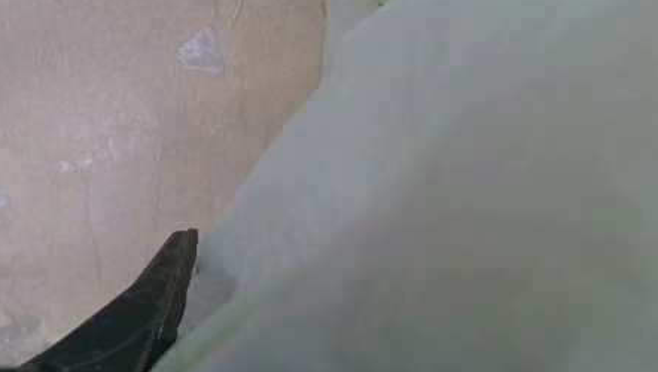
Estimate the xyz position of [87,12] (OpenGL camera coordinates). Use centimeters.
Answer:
(-8.5, 6.1, -21.2)

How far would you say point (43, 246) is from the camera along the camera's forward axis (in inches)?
9.91

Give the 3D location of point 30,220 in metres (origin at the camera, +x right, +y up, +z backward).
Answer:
(-0.121, -0.015, -0.246)

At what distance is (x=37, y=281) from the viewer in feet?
0.851

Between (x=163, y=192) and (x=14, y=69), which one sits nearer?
(x=14, y=69)

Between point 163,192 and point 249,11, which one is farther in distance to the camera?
point 163,192

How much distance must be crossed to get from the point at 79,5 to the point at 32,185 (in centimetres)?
7.6

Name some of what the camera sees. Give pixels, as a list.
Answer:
- bag [559, 226]

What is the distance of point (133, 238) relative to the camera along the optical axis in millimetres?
257

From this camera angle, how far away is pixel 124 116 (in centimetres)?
23.2

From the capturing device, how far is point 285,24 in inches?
8.91

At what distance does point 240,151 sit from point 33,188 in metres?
0.084

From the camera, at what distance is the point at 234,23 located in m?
0.223

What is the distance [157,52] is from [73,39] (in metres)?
0.030

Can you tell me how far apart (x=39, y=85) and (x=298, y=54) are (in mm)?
96

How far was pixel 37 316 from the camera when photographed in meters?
0.267

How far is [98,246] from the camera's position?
0.839 feet
